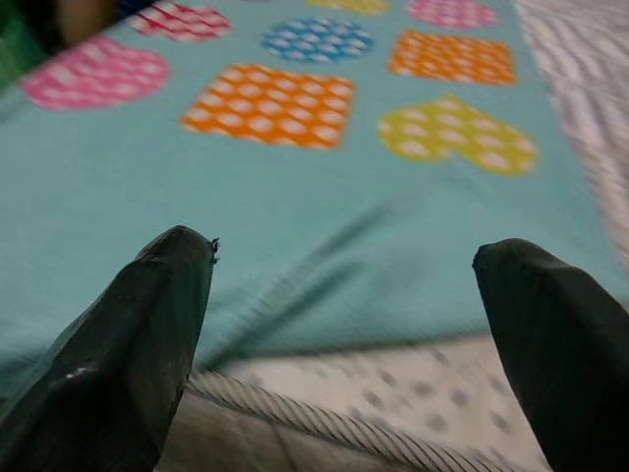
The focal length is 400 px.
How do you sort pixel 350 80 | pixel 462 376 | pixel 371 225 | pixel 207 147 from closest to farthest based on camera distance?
pixel 462 376, pixel 371 225, pixel 207 147, pixel 350 80

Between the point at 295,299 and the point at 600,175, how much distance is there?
270 millimetres

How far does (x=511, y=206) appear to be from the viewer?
273 mm

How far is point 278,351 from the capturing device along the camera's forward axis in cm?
18.6

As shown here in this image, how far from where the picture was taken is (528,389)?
79 millimetres

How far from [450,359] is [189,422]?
12.5cm

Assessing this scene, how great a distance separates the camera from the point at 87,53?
411 mm

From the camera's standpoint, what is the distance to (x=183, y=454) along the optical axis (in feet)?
0.615

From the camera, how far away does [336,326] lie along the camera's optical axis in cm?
19.1

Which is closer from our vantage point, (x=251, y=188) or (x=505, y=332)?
(x=505, y=332)

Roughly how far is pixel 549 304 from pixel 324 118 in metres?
0.300

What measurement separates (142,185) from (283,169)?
3.80 inches

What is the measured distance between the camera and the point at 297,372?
0.185m

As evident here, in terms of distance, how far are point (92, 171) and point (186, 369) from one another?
24.4cm

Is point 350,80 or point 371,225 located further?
point 350,80

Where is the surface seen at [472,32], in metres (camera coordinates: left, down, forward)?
(-0.206, -0.260, 0.523)

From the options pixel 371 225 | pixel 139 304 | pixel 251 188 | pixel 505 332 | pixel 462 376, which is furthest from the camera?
pixel 251 188

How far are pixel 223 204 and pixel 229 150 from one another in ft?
0.209

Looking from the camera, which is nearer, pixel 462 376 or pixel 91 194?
pixel 462 376

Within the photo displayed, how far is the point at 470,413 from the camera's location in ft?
0.577

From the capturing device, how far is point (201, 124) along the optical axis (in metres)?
0.332

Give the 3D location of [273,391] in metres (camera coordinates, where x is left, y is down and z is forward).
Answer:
(0.018, 0.071, 0.178)

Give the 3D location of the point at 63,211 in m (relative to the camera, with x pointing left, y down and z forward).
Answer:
(0.156, -0.013, 0.250)
